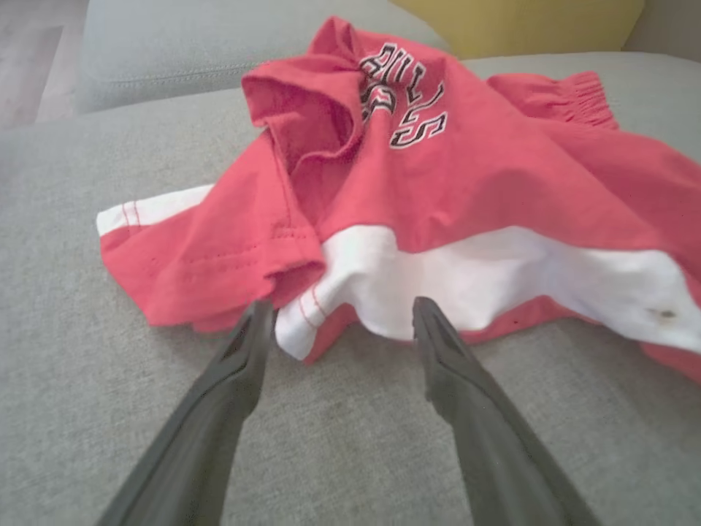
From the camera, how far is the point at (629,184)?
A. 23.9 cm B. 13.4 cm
B

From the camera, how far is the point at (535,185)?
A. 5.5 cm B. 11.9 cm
B

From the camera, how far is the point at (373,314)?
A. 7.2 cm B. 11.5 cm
B

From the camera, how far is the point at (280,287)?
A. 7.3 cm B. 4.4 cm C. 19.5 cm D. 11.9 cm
D

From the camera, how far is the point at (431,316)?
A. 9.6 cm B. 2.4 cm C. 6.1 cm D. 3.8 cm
A

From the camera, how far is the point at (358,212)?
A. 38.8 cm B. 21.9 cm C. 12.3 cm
C

